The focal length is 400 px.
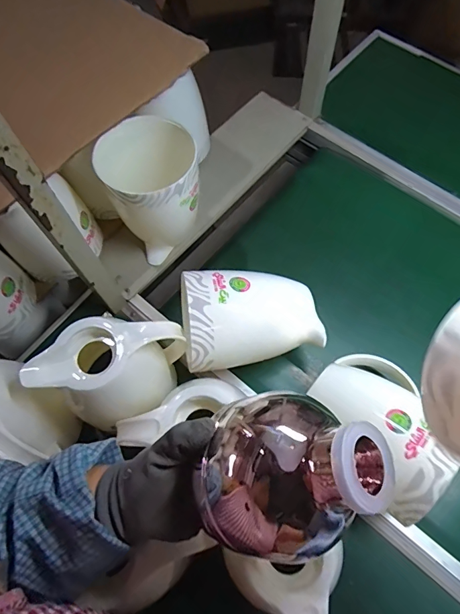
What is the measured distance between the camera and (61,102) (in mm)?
666

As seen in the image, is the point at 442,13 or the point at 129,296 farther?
the point at 442,13

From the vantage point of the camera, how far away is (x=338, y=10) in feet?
2.165

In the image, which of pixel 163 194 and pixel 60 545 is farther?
pixel 163 194

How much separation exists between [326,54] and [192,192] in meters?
0.379

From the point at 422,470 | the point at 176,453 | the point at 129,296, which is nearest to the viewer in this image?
the point at 176,453

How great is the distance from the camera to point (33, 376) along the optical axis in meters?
0.467

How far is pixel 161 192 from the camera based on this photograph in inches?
22.22

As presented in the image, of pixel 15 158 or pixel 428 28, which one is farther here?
pixel 428 28

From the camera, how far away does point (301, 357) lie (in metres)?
0.664

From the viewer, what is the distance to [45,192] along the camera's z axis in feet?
1.383

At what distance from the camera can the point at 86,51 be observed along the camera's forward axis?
2.169 feet

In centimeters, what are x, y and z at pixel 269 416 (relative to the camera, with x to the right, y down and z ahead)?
(3.2, 8.7, 32.1)

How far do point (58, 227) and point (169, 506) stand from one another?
1.045ft

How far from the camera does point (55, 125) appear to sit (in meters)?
0.698

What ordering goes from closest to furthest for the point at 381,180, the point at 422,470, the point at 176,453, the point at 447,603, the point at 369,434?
the point at 369,434 → the point at 176,453 → the point at 422,470 → the point at 447,603 → the point at 381,180

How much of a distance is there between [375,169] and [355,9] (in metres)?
1.754

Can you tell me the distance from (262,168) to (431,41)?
1957 millimetres

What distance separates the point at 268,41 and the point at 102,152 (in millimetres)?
1825

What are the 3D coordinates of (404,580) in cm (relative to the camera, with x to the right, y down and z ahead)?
(23.5, 36.8, 54.2)

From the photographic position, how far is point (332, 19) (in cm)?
66.9

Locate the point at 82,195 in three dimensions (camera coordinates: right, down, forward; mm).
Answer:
(-270, -204, 743)

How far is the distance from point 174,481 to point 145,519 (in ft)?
0.123
